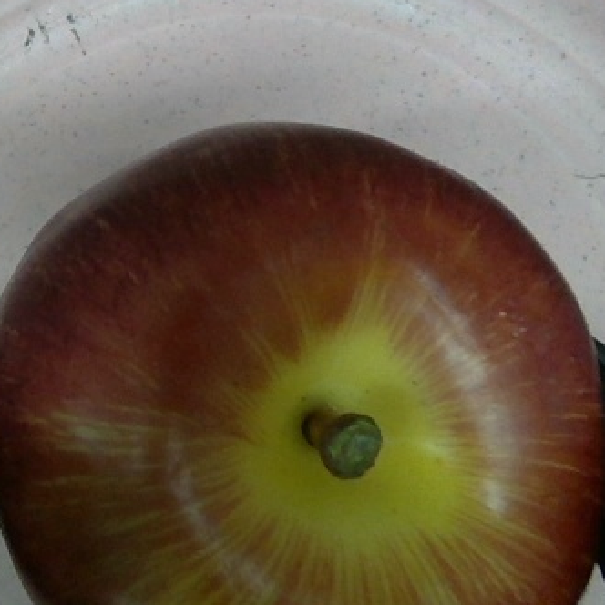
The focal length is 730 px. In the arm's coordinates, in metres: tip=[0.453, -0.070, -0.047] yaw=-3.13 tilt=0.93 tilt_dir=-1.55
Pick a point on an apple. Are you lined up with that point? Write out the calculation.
Apple: pixel (292, 403)
Where the gripper would land if it went straight down: (278, 355)
Offset right in the image: about -0.002 m
Offset up in the image: about -0.011 m
Image right, in the arm's axes = (cos(yaw), sin(yaw)) = (cos(-3.13), sin(-3.13)) = (-1.000, -0.012)
Image up, in the arm's axes = (-sin(yaw), cos(yaw)) = (0.012, -1.000)
Move = offset right * image right + offset up * image up = -0.002 * (-1.000, -0.012) + (-0.011) * (0.012, -1.000) = (0.002, 0.011) m
Goal = tip + move = (0.453, -0.070) + (0.002, 0.011) = (0.455, -0.059) m
Distance to move = sqrt(0.002^2 + 0.011^2) = 0.011 m
Lined up (within 0.02 m)? 0.011 < 0.02, so yes
